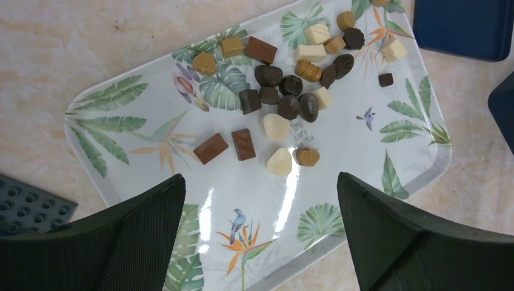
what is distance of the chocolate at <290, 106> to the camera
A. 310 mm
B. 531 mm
A. 310 mm
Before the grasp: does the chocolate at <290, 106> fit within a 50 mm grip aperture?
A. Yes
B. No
A. Yes
